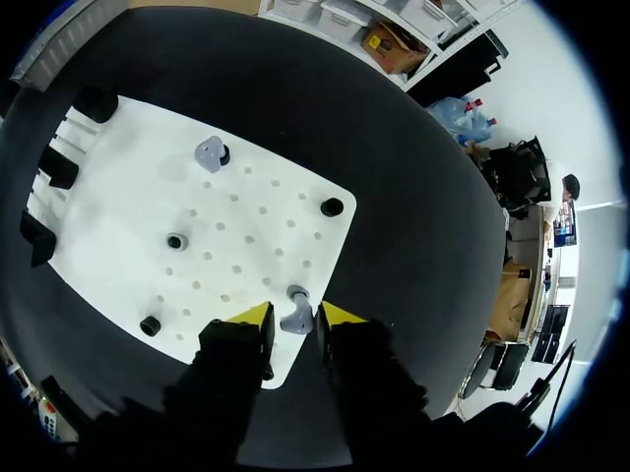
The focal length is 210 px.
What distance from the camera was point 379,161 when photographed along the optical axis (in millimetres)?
167

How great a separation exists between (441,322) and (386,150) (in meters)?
0.198

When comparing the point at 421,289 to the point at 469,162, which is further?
the point at 469,162

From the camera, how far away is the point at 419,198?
179 mm

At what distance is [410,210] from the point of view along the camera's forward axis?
17.4 cm

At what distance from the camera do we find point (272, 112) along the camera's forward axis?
0.142 m

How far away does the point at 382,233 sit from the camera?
0.530ft

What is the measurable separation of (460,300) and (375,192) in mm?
187

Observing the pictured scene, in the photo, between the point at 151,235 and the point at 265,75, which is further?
the point at 265,75

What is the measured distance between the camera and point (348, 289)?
0.489ft

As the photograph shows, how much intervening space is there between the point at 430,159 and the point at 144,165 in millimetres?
265

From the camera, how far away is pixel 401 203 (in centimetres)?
17.1

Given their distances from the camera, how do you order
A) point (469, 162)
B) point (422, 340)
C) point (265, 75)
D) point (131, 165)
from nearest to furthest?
point (131, 165) → point (265, 75) → point (422, 340) → point (469, 162)

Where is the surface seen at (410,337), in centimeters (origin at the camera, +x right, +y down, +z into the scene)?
(10.8, 10.9, 16.7)

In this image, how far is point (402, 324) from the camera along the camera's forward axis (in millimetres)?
164

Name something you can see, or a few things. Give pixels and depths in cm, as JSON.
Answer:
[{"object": "lilac earbud", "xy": [296, 321], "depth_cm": 9.4}, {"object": "board", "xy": [267, 210], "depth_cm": 13.0}]

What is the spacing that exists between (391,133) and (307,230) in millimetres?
132

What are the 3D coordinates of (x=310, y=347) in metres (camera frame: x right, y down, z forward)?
(0.006, 0.088, 0.137)
